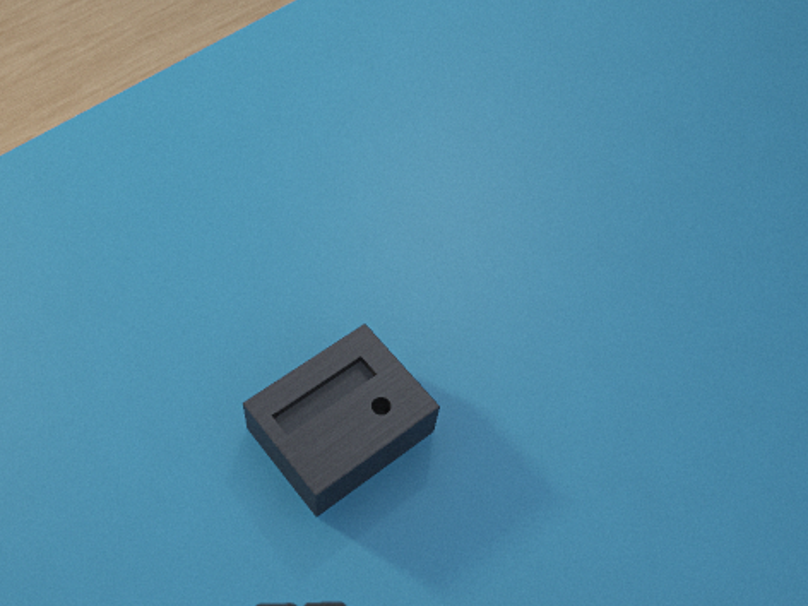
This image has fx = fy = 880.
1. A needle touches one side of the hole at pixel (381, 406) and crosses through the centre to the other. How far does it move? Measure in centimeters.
~0.8 cm
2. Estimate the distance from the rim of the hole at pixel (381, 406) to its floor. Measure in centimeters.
~1.2 cm
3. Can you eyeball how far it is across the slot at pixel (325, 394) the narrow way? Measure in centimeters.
~1.1 cm
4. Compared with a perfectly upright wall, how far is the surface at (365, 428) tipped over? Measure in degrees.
~90°
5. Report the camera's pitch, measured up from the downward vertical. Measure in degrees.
~33°
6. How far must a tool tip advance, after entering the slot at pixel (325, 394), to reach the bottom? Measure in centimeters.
~0.4 cm
